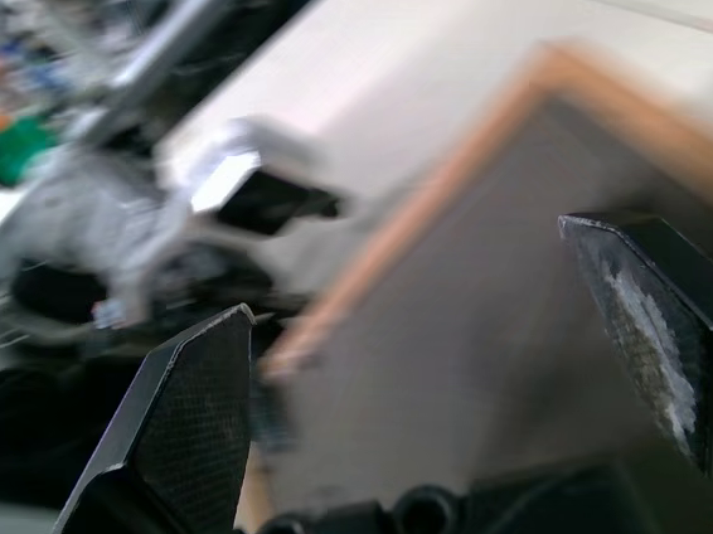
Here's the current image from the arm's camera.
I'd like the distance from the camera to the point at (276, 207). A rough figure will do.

9 inches

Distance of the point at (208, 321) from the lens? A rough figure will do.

4 inches

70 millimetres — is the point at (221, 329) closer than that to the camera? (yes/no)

no

